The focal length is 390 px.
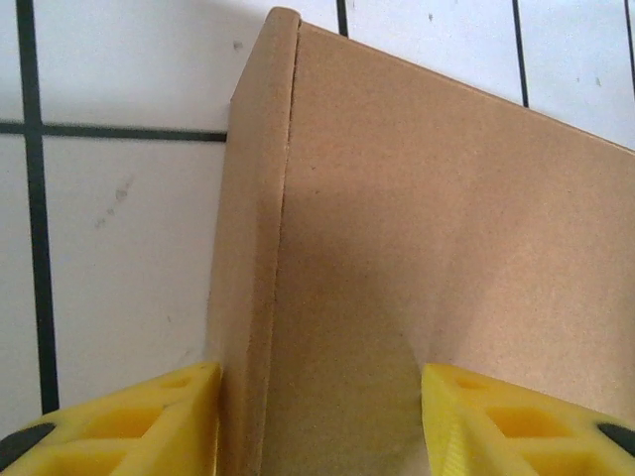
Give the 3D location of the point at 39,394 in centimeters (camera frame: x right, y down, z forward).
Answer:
(-7.2, 4.0, 10.1)

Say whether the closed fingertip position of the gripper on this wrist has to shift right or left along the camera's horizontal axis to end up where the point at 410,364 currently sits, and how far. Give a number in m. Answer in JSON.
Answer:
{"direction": "right", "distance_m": 0.021}

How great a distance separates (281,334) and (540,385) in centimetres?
8.2

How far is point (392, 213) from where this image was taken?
92 millimetres

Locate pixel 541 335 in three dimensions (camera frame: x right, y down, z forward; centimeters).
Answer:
(6.5, 2.8, 11.3)

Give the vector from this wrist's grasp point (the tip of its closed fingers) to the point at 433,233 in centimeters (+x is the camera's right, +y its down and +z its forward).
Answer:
(2.8, -3.6, 0.3)

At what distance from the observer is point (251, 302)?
77 millimetres

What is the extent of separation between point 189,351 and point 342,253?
6.2 centimetres

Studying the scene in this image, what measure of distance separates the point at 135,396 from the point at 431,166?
0.083 meters

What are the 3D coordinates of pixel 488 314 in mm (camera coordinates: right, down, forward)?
(46, 20, 104)

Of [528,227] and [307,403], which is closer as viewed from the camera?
[307,403]

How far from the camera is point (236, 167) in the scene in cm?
10.3

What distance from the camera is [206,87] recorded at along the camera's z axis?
0.125m

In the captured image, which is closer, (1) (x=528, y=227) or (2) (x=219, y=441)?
(2) (x=219, y=441)

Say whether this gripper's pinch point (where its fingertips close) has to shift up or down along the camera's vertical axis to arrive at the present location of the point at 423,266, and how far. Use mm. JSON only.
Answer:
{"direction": "up", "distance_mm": 28}

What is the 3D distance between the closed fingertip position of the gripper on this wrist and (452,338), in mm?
35

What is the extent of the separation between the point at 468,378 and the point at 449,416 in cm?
1.1

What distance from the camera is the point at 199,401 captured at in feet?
0.246

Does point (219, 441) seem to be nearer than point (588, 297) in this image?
Yes

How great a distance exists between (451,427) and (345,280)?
35 millimetres

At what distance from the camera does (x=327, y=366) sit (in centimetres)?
8.3

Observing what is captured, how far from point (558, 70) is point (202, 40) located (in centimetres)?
18.0

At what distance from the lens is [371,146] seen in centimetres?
9.0

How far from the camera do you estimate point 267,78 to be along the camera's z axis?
82 millimetres

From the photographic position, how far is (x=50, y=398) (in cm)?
10.2
